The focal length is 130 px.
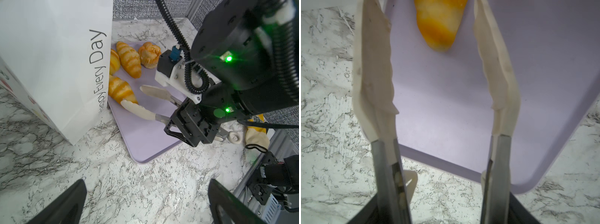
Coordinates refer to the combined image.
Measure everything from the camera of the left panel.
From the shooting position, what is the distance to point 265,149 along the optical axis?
434 millimetres

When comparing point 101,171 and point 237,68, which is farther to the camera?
point 101,171

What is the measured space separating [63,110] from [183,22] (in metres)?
0.752

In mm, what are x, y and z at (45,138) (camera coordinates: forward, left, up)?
(269, 231, -55)

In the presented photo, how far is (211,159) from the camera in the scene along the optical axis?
39.8 cm

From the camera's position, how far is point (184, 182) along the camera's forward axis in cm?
33.9

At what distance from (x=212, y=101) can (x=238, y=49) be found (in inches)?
3.39

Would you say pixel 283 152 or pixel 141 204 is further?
pixel 283 152

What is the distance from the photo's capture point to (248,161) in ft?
1.471

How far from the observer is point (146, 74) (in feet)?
1.451

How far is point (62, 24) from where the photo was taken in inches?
4.16

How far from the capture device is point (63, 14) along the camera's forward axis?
0.335 feet

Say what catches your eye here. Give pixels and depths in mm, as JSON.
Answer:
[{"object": "fake bread", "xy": [128, 57], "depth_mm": 392}]

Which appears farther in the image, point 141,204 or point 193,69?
point 141,204

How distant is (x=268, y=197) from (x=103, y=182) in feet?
1.710

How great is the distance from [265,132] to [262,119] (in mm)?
62

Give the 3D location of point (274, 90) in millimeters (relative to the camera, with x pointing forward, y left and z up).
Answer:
(126, -122, 20)

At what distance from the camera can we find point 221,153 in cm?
42.0
